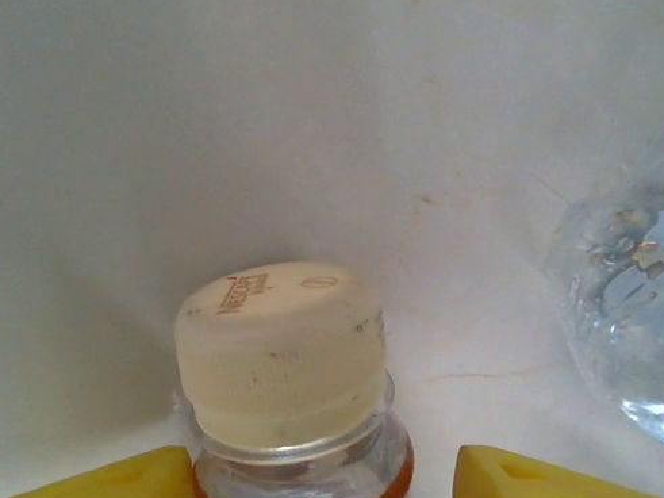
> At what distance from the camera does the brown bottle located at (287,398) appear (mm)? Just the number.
69
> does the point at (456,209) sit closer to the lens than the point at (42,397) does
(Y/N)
N.
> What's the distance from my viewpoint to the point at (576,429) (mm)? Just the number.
154
